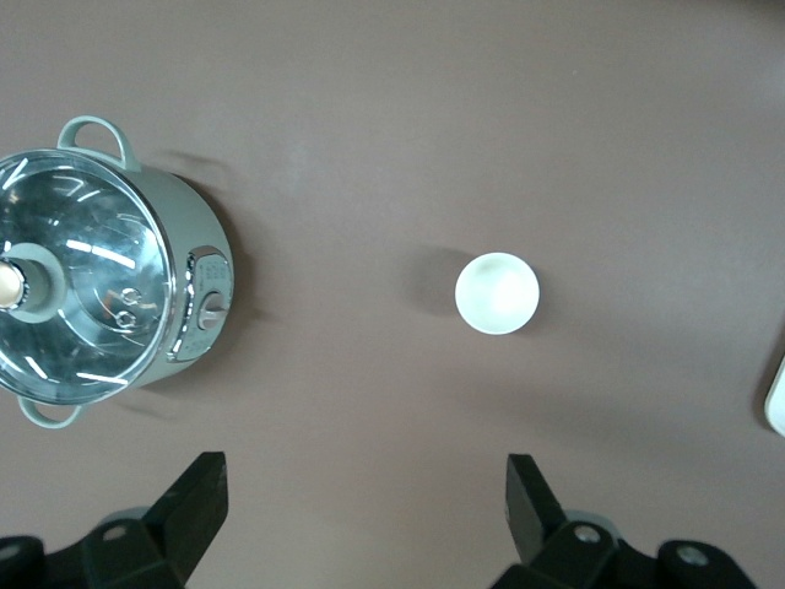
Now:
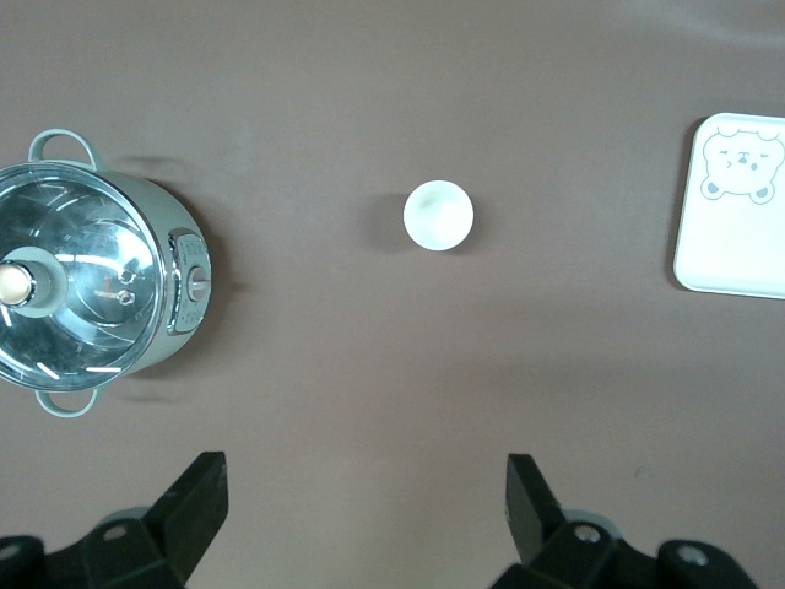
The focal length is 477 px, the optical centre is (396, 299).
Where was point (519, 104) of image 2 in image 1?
[618, 176]
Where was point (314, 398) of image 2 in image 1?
[316, 452]
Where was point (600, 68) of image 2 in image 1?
[727, 151]
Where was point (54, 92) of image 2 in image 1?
[110, 68]
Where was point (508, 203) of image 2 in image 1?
[580, 286]
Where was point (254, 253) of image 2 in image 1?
[283, 281]
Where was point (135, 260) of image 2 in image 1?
[150, 266]
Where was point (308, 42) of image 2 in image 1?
[390, 60]
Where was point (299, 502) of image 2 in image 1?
[277, 557]
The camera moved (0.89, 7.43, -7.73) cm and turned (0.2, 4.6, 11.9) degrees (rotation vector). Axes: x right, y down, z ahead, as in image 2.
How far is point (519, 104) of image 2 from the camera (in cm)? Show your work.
Same point in image 1: (618, 176)
Lens distortion: small
Corrected for the turn = (618, 176) rotated by (-0.2, -4.6, -11.9) degrees = (544, 144)
Disparity in y = 144 - 104 = 40 px
Pixels from centre = 144 - 299 = -155 px
Depth = (focal length · move down - pixels from centre · move ahead) / disparity = (477 · 7.43 - (-155) · (-7.73)) / 40 = (3544.11 - 1198.15) / 40 = 2345.96 / 40 = 58.6 cm
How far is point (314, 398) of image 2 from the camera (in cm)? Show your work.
Same point in image 1: (316, 452)
Lens distortion: small
Corrected for the turn = (316, 452) rotated by (-0.2, -4.6, -11.9) degrees = (310, 473)
Disparity in y = 473 - 398 = 75 px
Pixels from centre = 473 - 299 = 174 px
Depth = (focal length · move down - pixels from centre · move ahead) / disparity = (477 · 7.43 - 174 · (-7.73)) / 75 = (3544.11 - (-1345.02)) / 75 = 4889.13 / 75 = 65.2 cm
